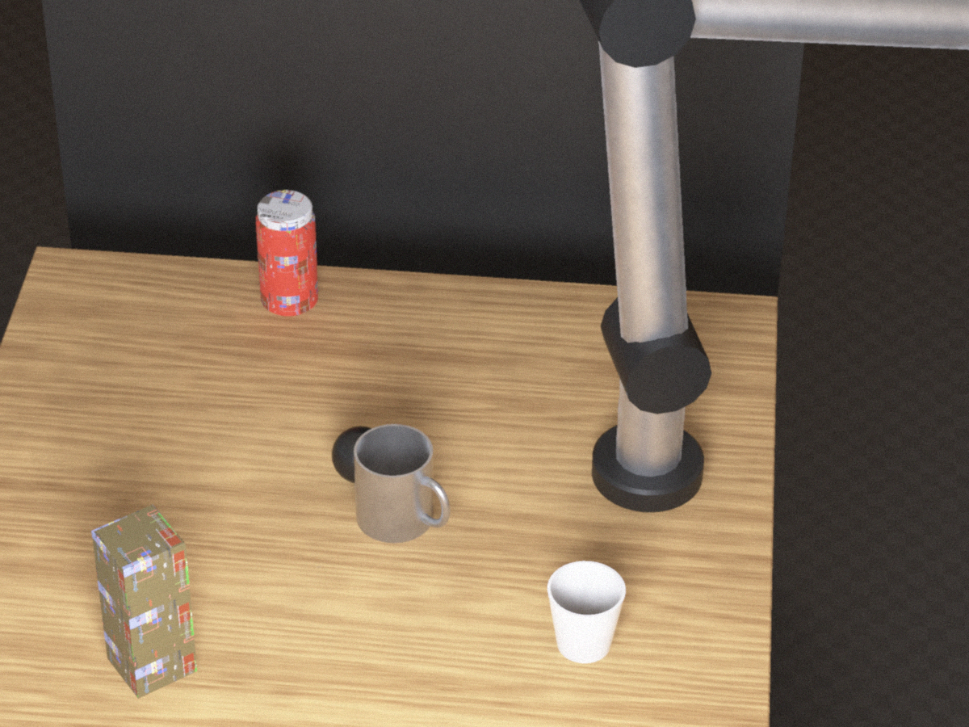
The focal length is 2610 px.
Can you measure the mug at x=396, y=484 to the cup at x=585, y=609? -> approximately 0.8 feet
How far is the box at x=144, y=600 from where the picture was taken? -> approximately 8.8 feet
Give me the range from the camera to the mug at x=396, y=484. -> approximately 9.5 feet
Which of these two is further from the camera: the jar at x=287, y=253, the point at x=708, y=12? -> the jar at x=287, y=253
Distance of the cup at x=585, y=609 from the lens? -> approximately 9.3 feet
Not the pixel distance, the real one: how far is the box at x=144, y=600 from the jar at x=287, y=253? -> approximately 2.1 feet
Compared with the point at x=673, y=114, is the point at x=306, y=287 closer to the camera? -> nope
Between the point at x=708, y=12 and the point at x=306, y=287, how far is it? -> approximately 2.7 feet
